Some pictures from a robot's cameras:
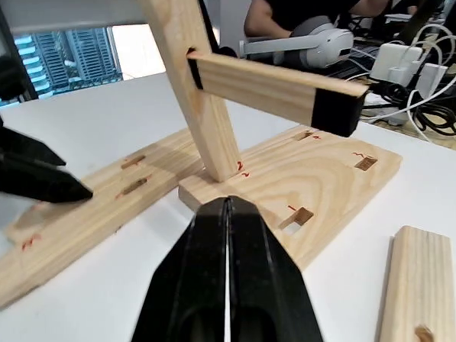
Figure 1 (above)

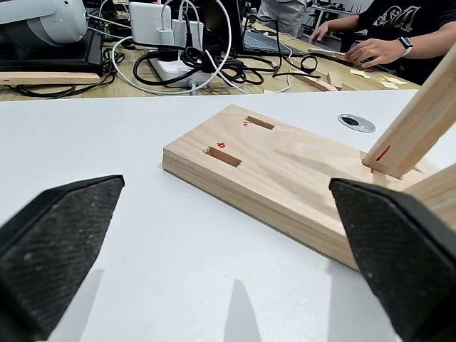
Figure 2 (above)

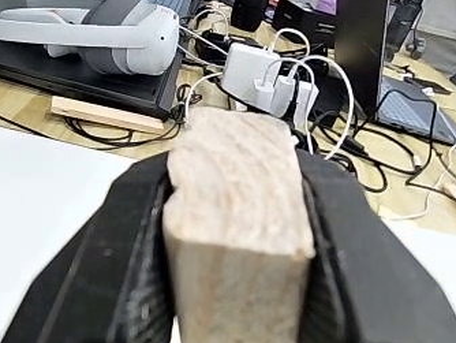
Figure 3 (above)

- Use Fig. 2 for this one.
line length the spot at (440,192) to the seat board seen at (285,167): 11 cm.
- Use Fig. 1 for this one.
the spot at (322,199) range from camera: 22 cm.
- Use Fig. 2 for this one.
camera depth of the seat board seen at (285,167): 20 cm.
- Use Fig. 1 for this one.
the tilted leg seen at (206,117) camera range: 20 cm.
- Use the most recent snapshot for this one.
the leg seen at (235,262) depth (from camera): 6 cm.
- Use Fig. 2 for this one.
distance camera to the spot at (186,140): 21 cm.
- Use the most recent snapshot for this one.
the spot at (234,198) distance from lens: 7 cm.
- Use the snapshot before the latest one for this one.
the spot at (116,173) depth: 21 cm.
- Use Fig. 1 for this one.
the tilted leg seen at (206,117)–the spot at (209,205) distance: 13 cm.
